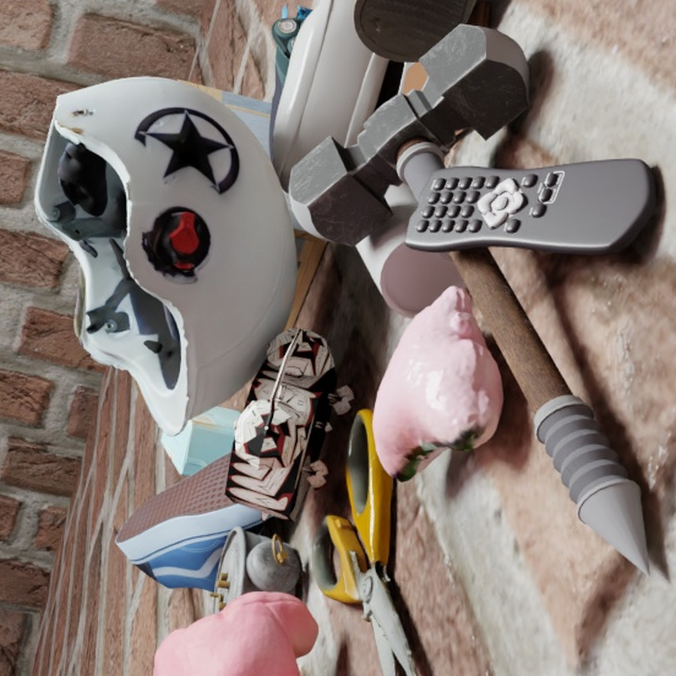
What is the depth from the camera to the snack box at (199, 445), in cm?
108.5
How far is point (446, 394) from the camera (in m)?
0.552
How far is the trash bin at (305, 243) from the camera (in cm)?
110.1
